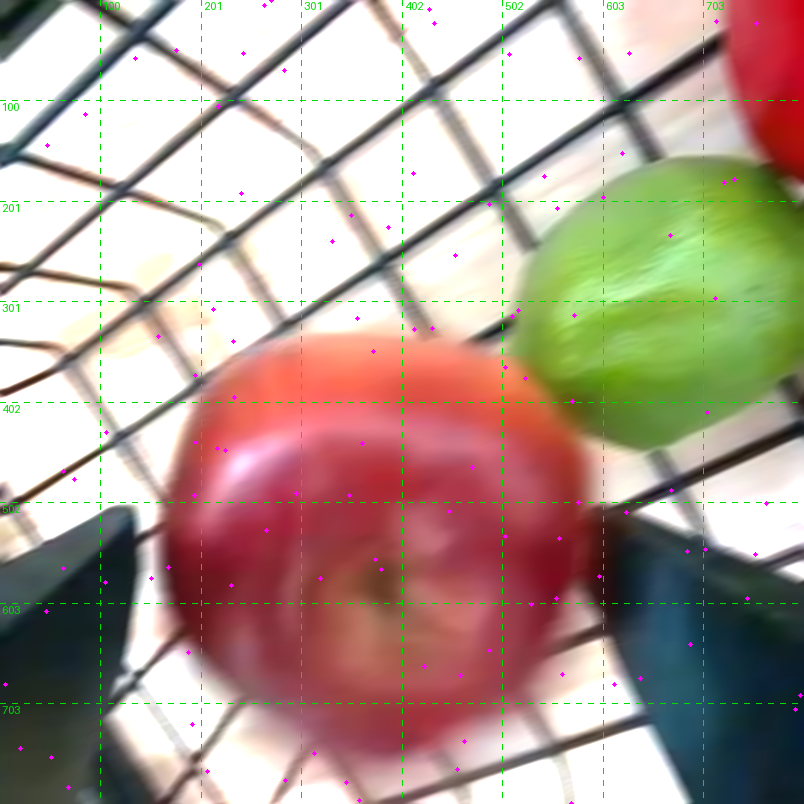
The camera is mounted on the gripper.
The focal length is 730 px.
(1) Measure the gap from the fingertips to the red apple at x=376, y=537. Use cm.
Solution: 1.8cm.
